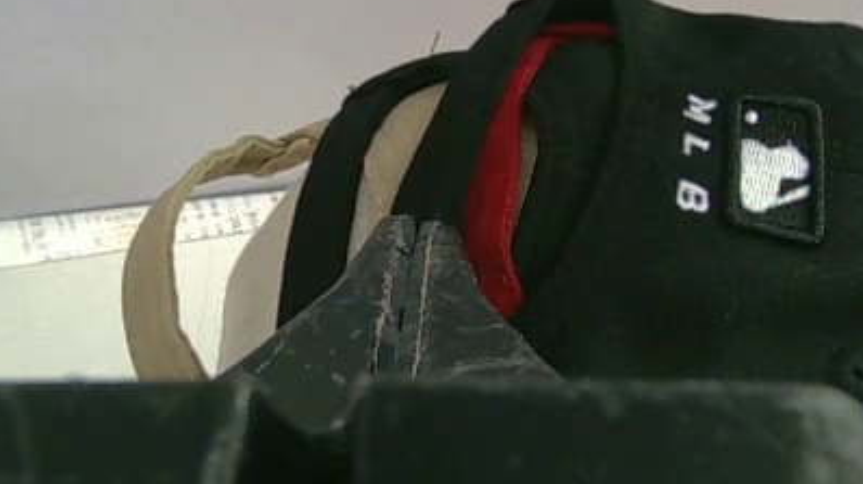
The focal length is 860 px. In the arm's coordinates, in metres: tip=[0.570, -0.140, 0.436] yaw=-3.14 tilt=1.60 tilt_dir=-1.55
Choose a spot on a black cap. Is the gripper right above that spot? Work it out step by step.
Black cap: at (768, 198)
Going straight down, the gripper lands at: (421, 243)
Offset right in the image ≈ 0.045 m
Offset up in the image ≈ 0.004 m
Image right, in the arm's axes = (cos(yaw), sin(yaw)) = (cos(-3.14), sin(-3.14)) = (-1.000, -0.002)
Image up, in the arm's axes = (-sin(yaw), cos(yaw)) = (0.002, -1.000)
Move = offset right · image right + offset up · image up = 0.045 · (-1.000, -0.002) + 0.004 · (0.002, -1.000) = (-0.045, -0.004) m
New position = tip + move = (0.570, -0.140) + (-0.045, -0.004) = (0.525, -0.144) m
Distance to move = √((-0.045)² + (-0.004)²) = 0.045 m
Lined up (within 0.02 m)? 0.045 ≥ 0.02, so no
